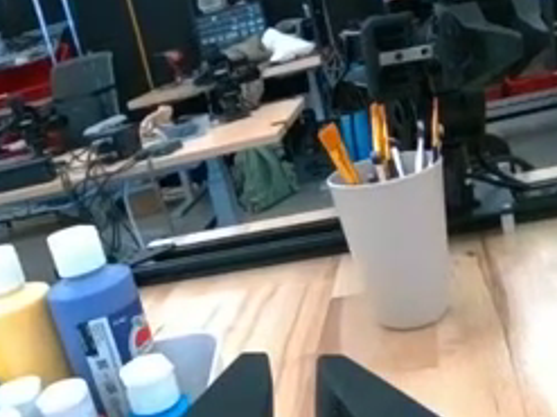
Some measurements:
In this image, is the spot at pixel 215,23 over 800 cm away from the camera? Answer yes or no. no
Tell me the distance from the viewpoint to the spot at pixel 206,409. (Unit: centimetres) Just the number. 8.4
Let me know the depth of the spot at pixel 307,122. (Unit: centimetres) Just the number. 252.0
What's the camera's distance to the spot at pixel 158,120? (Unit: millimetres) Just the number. 2614
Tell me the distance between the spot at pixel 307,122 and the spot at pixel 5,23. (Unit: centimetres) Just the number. 323.0
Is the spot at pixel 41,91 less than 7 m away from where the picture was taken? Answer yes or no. yes
